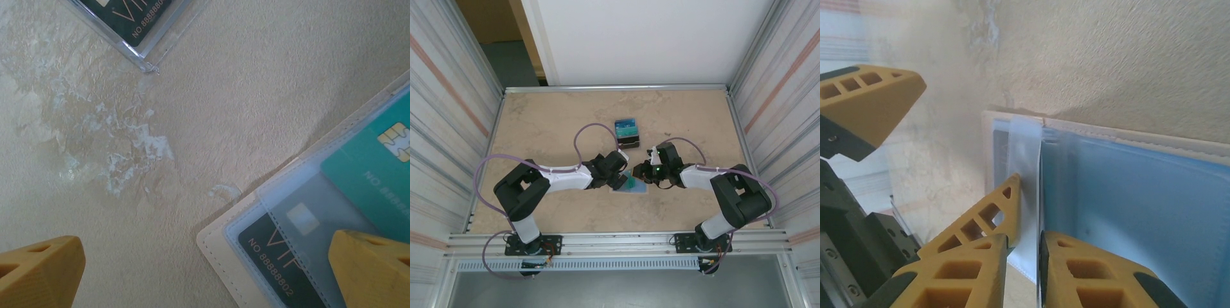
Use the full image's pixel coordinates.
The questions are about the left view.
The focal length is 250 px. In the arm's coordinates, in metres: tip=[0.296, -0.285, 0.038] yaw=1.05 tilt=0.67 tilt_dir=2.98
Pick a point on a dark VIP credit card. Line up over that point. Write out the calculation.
Dark VIP credit card: pixel (282, 247)
Going straight down, the gripper lands at: (217, 234)
Error right in the picture ~ 0.028 m
Error up in the picture ~ -0.003 m
Picture right, in the arm's axes = (cos(yaw), sin(yaw)) = (cos(1.05), sin(1.05)) = (0.498, 0.867)
Picture up, in the arm's axes = (-sin(yaw), cos(yaw)) = (-0.867, 0.498)
Move = error right * picture right + error up * picture up = 0.028 * (0.498, 0.867) + (-0.003) * (-0.867, 0.498) = (0.017, 0.023) m
Target = tip + move = (0.296, -0.285) + (0.017, 0.023) = (0.313, -0.262) m
Length of the move = sqrt(0.017**2 + 0.023**2) = 0.029 m
Lined up already (within 0.02 m)? 0.029 >= 0.02, so no
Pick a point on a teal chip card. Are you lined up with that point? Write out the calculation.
Teal chip card: pixel (378, 167)
Going straight down, the gripper lands at: (217, 234)
Error right in the picture ~ 0.063 m
Error up in the picture ~ 0.028 m
Picture right, in the arm's axes = (cos(yaw), sin(yaw)) = (cos(1.05), sin(1.05)) = (0.498, 0.867)
Picture up, in the arm's axes = (-sin(yaw), cos(yaw)) = (-0.867, 0.498)
Move = error right * picture right + error up * picture up = 0.063 * (0.498, 0.867) + 0.028 * (-0.867, 0.498) = (0.007, 0.069) m
Target = tip + move = (0.296, -0.285) + (0.007, 0.069) = (0.303, -0.216) m
Length of the move = sqrt(0.007**2 + 0.069**2) = 0.069 m
Lined up (within 0.02 m)? 0.069 >= 0.02, so no
